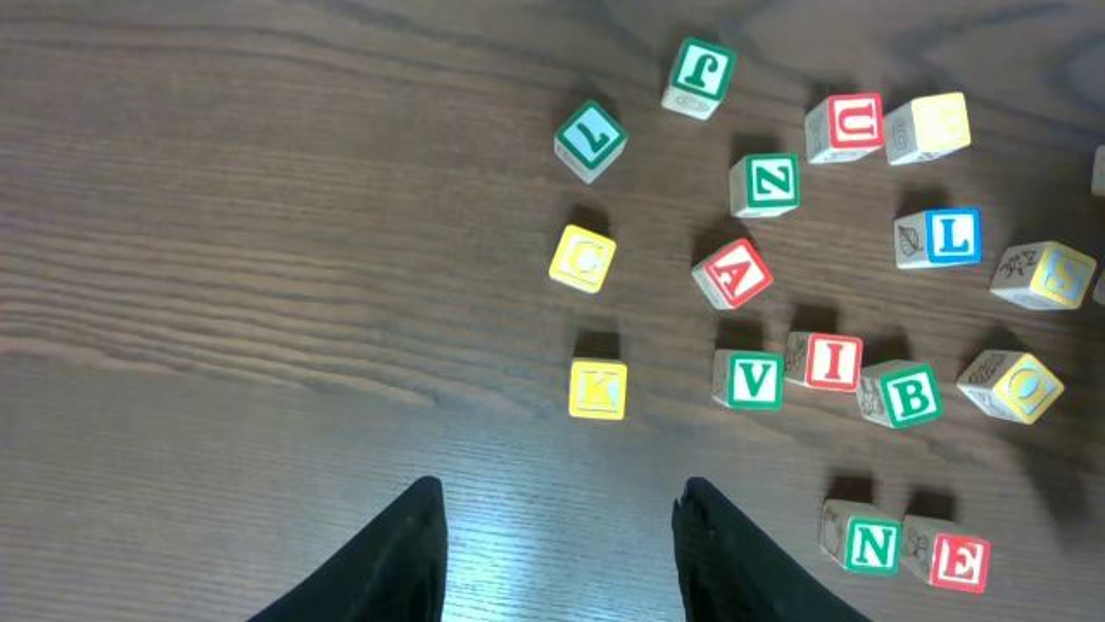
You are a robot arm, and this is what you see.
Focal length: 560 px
(1) I'd like to know the width of the yellow-lettered cube at (584,251). (in inches)
Solution: 1.1 inches
